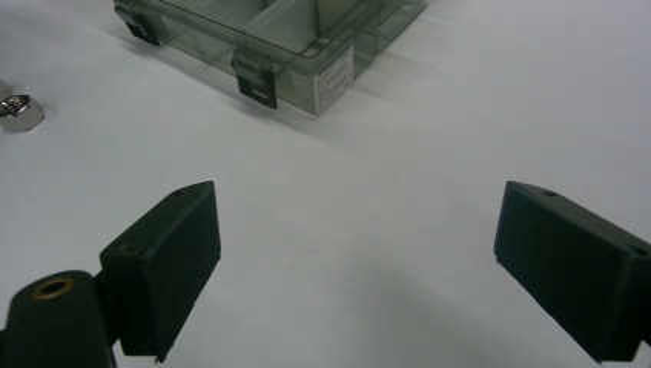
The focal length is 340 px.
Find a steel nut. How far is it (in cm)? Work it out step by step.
Location: (20, 111)
Edges: (22, 95), (22, 131)
Size in pixels = 131 - 95 = 36 px
Physical size ≈ 2.2 cm
Distance from the camera = focal length × physical size / size in pixels = 340 × 2.2 / 36 = 20.8 cm
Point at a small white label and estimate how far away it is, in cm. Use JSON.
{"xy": [333, 80], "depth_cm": 18.4}
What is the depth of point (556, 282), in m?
0.075
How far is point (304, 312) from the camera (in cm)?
13.7
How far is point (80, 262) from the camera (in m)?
0.155
